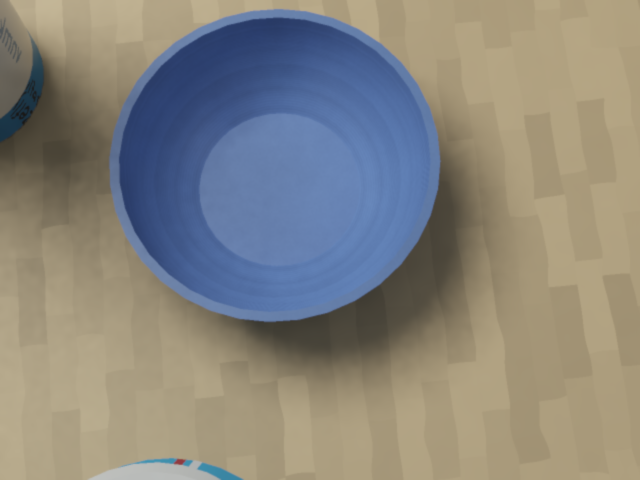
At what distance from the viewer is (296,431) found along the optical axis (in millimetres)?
366

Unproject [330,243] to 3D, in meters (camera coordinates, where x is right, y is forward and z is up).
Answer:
(0.003, 0.379, -0.001)

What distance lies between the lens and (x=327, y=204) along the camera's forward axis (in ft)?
1.25

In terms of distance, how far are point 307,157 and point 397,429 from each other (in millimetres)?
95

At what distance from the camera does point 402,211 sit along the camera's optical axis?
1.202 ft

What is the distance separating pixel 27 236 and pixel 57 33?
75 millimetres

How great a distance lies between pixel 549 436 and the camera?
1.194 ft

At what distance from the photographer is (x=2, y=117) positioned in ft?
1.24

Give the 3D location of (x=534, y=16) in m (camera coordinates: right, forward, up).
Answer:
(0.075, 0.404, 0.078)

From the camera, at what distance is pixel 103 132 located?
396 millimetres

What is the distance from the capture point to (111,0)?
0.41m

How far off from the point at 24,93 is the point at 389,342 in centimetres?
14.6

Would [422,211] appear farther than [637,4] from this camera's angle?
No

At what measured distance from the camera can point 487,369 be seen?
1.215 feet

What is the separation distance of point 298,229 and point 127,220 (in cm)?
5.9

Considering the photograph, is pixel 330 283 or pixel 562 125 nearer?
pixel 330 283
